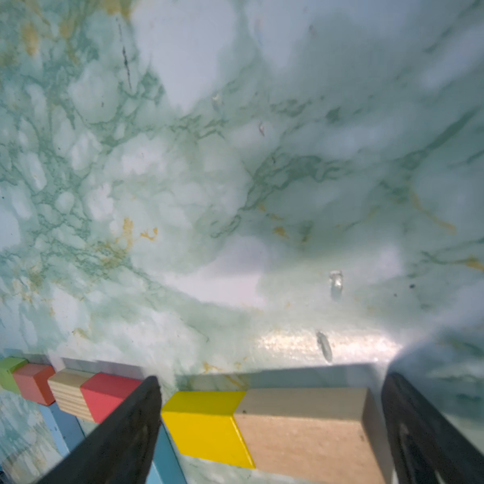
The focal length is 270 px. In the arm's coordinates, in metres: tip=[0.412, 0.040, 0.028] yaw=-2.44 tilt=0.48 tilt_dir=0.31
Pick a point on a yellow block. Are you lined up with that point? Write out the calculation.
Yellow block: at (203, 428)
Where the gripper would land: (289, 353)
Error right in the image ≈ -0.039 m
Error up in the image ≈ -0.047 m
Image right, in the arm's axes = (cos(yaw), sin(yaw)) = (cos(-2.44), sin(-2.44)) = (-0.764, -0.645)
Image up, in the arm's axes = (-sin(yaw), cos(yaw)) = (0.645, -0.764)
Move = error right × image right + error up × image up = -0.039 × (-0.764, -0.645) + (-0.047) × (0.645, -0.764) = (-0.001, 0.061) m
Target = tip + move = (0.412, 0.040) + (-0.001, 0.061) = (0.411, 0.101) m
Length of the move = √((-0.001)² + 0.061²) = 0.061 m
Lined up (within 0.02 m)? 0.061 ≥ 0.02, so no
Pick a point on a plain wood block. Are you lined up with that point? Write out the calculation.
Plain wood block: at (307, 435)
Where the gripper would land: (289, 353)
Error right in the image ≈ 0.012 m
Error up in the image ≈ -0.021 m
Image right, in the arm's axes = (cos(yaw), sin(yaw)) = (cos(-2.44), sin(-2.44)) = (-0.764, -0.645)
Image up, in the arm's axes = (-sin(yaw), cos(yaw)) = (0.645, -0.764)
Move = error right × image right + error up × image up = 0.012 × (-0.764, -0.645) + (-0.021) × (0.645, -0.764) = (-0.023, 0.008) m
Target = tip + move = (0.412, 0.040) + (-0.023, 0.008) = (0.389, 0.048) m
Length of the move = √((-0.023)² + 0.008²) = 0.024 m
Lined up (within 0.02 m)? 0.024 ≥ 0.02, so no
